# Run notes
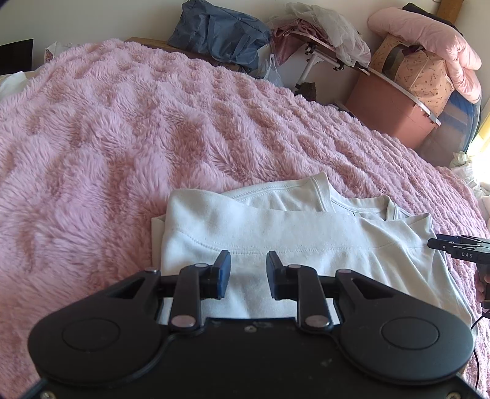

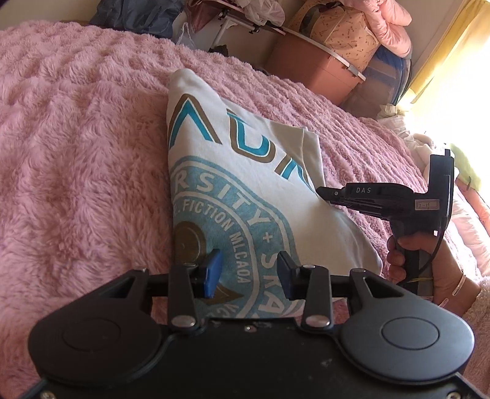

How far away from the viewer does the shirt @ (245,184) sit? roughly 0.212 m
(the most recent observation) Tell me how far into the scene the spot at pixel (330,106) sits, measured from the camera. roughly 0.923 m
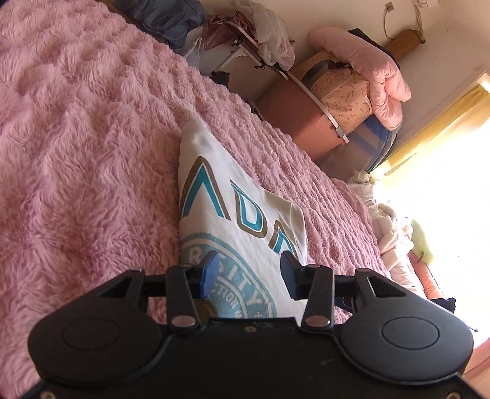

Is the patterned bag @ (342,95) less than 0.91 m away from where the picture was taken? no
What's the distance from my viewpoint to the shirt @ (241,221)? roughly 0.272 m
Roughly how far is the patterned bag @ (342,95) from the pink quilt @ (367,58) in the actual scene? roughly 0.292 m
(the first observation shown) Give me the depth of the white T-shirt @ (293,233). roughly 0.221 m
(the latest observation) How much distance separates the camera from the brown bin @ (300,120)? roughly 1.330 m
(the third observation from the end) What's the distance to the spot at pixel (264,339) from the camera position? roughly 0.054 m
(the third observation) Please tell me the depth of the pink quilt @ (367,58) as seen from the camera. roughly 1.017 m
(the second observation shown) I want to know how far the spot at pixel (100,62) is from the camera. roughly 0.282 m
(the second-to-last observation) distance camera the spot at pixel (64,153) roughly 0.156 m
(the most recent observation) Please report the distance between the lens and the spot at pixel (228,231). roughly 0.238 m
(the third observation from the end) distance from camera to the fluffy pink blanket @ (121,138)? roughly 0.218 m
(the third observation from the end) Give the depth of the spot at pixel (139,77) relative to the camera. roughly 0.314 m
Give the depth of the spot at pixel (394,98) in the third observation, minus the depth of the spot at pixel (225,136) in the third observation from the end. 0.899 m
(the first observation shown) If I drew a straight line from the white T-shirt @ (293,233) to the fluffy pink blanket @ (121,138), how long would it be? roughly 0.211 m
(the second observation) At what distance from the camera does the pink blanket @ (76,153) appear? roughly 0.162 m
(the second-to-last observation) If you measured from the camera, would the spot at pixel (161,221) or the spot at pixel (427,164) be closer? the spot at pixel (161,221)
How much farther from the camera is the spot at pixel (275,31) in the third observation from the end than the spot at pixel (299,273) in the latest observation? 0.996 m
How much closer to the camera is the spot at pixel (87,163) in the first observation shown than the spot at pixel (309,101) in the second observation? 0.595 m
